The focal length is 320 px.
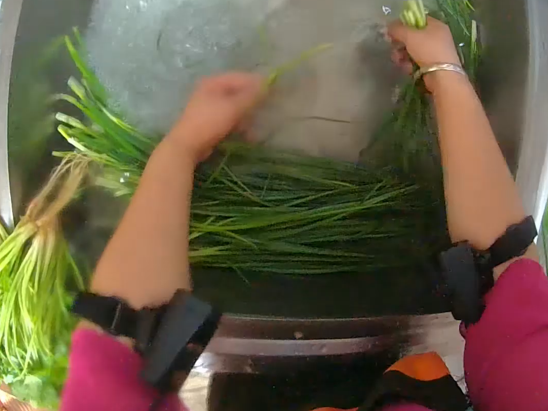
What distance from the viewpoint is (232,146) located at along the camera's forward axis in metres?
0.338

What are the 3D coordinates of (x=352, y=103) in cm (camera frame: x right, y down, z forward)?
(9.7, -12.6, 37.0)

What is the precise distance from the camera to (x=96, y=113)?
0.301m

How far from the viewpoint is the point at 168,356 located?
0.177 m

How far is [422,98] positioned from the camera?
0.329 m

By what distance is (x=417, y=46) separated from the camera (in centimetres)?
28.5

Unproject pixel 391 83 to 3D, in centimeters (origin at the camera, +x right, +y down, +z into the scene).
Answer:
(15.1, -15.7, 36.4)

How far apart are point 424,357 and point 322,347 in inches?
4.01

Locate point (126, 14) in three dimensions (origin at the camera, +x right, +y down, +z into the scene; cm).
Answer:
(-16.2, -21.0, 27.2)

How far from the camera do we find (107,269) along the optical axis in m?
0.217

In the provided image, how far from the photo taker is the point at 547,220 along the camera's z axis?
0.430 m

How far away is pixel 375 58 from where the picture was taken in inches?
13.50

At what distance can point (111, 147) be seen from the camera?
31.3cm
